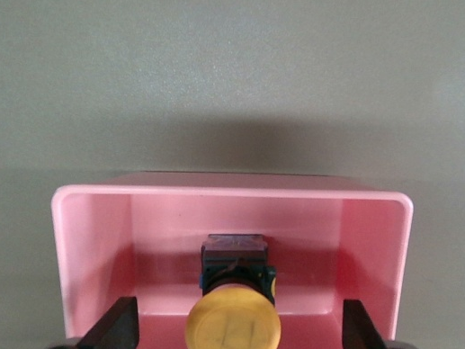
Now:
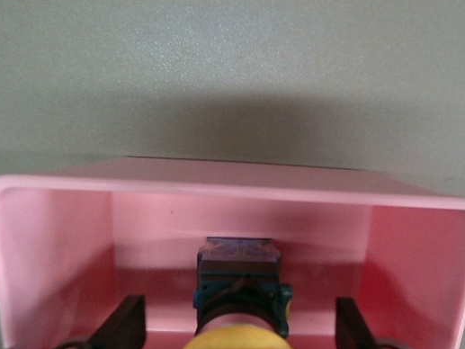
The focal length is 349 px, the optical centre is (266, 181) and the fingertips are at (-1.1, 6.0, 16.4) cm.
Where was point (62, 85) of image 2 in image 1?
[92, 117]
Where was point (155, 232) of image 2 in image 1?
[166, 231]
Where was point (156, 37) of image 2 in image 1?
[165, 77]
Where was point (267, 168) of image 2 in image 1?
[255, 176]
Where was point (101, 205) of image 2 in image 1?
[124, 208]
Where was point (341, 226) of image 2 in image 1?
[317, 221]
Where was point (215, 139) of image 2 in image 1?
[214, 155]
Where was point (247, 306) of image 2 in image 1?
[240, 279]
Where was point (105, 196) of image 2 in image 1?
[127, 201]
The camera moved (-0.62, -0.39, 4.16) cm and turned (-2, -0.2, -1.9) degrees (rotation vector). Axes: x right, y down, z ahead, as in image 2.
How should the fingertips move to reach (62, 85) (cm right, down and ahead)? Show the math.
In image 1: (92, 117)
Lens distortion: small
Without the rotation = (92, 117) rotated by (2, 0.2, 1.9) degrees = (95, 99)
Parallax in x = 95 - 62 = 33 px
Pixels from centre = 95 - 266 = -171 px
Depth = (focal length * move right - pixels from centre * move ahead) / parallax = (349 * (-0.62) - (-171) * 4.16) / 33 = (-216.38 - (-711.36)) / 33 = 494.98 / 33 = 15.0 cm
Right of the camera = (x - centre x) * depth / focal length = (62 - 266) * 15.0 / 349 = -8.8 cm
Down from the camera = (y - centre y) * depth / focal length = (85 - 181) * 15.0 / 349 = -4.1 cm
Offset = (right, down, depth) - fingertips = (-8.8, -4.1, 15.0) - (-1.1, 6.0, 16.4) = (-7.7, -10.1, -1.4) cm
Between the fingers? no
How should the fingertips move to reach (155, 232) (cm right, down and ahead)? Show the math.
In image 1: (166, 231)
Lens distortion: small
Without the rotation = (166, 231) rotated by (2, 0.2, 1.9) degrees = (166, 215)
Parallax in y = 215 - 232 = -17 px
Pixels from centre = 215 - 181 = 34 px
Depth = (focal length * move down - pixels from centre * move ahead) / parallax = (349 * (-0.39) - 34 * 4.16) / (-17) = (-136.11 - 141.44) / (-17) = -277.55 / (-17) = 16.3 cm
Right of the camera = (x - centre x) * depth / focal length = (155 - 266) * 16.3 / 349 = -5.2 cm
Down from the camera = (y - centre y) * depth / focal length = (232 - 181) * 16.3 / 349 = 2.4 cm
Offset = (right, down, depth) - fingertips = (-5.2, 2.4, 16.3) - (-1.1, 6.0, 16.4) = (-4.1, -3.6, -0.1) cm
Between the fingers? no
